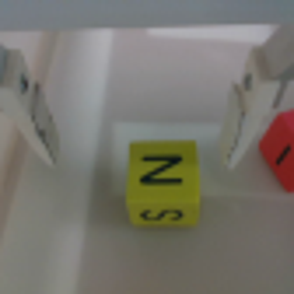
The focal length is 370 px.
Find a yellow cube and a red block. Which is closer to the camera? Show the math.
Yellow cube: at (162, 187), depth ~ 17.6 cm
Red block: at (281, 148), depth ~ 20.0 cm
Depths: 17.6 < 20.0
Answer: yellow cube
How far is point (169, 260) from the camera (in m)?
0.191
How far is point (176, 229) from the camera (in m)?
0.200
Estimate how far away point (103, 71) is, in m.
0.258
